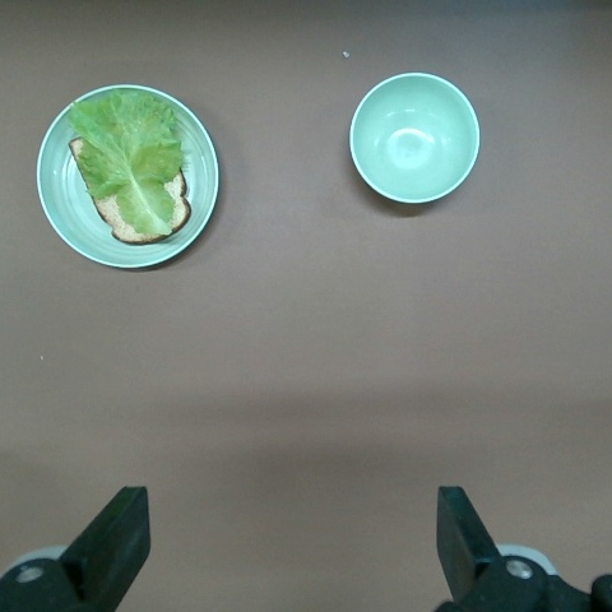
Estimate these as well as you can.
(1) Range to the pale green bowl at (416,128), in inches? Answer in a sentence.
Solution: In camera coordinates, the pale green bowl at (416,128) has a depth of 21.7 in.
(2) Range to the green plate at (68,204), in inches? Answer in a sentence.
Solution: In camera coordinates, the green plate at (68,204) has a depth of 21.7 in.
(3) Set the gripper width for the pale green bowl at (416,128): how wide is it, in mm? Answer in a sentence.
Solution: The physical width of the pale green bowl at (416,128) comes out to 134 mm.
